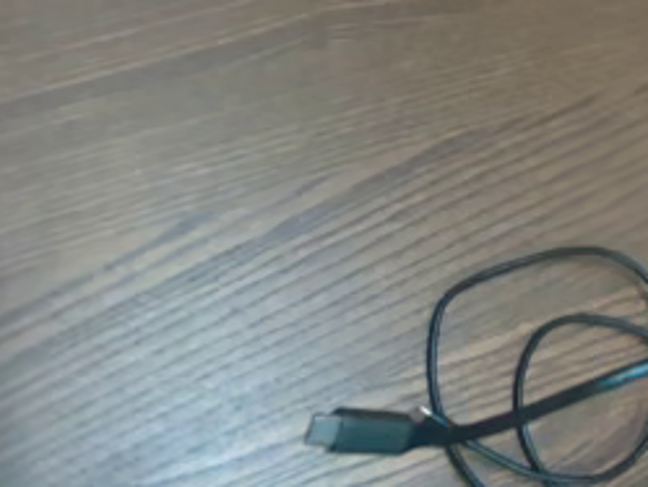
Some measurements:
Report the depth value at pixel (x=396, y=381). In meters, please.
Answer:
About 0.449 m
Report the depth value at pixel (x=152, y=207). In meters, please.
Answer:
About 0.461 m
Report the depth value at pixel (x=157, y=188). In meters, please.
Answer:
About 0.466 m
Report the depth value at pixel (x=641, y=22). In meters, please.
Answer:
About 0.569 m
Report the depth value at pixel (x=206, y=110). In meters, please.
Answer:
About 0.488 m
Report the depth value at pixel (x=389, y=92). In meters, please.
Answer:
About 0.513 m
